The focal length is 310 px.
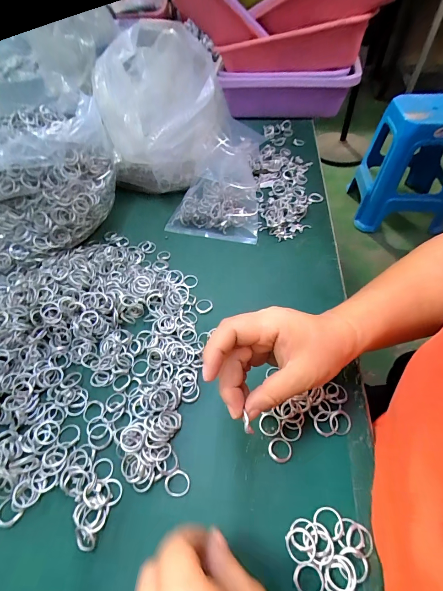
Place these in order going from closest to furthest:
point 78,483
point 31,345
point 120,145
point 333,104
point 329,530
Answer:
1. point 329,530
2. point 78,483
3. point 31,345
4. point 120,145
5. point 333,104

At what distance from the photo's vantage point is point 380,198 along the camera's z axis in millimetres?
1273

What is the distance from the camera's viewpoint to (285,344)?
227 millimetres

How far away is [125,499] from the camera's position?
270 millimetres

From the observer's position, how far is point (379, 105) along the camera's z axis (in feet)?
5.388

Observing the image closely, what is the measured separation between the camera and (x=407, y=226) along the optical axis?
4.538 feet

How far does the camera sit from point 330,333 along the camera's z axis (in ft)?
0.790

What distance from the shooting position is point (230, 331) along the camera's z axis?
0.714 ft

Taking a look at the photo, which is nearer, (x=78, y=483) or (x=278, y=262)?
(x=78, y=483)

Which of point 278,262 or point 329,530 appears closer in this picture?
point 329,530

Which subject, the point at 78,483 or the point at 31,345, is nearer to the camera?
the point at 78,483

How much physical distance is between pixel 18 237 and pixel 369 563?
0.506m

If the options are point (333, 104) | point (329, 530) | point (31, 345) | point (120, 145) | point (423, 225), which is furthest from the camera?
point (423, 225)

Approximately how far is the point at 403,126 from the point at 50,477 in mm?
1402

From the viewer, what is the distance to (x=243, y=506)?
0.855ft

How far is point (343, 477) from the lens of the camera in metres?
0.270

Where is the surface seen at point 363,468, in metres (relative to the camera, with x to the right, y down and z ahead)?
(0.125, 0.153, 0.272)

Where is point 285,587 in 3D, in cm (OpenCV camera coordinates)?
(4.7, 21.6, 22.8)

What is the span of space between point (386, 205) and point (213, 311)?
1.214m

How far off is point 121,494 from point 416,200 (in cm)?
145.9

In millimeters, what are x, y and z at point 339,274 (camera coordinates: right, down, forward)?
(161, -29, 421)

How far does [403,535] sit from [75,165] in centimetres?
48.2

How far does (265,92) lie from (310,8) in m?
0.146
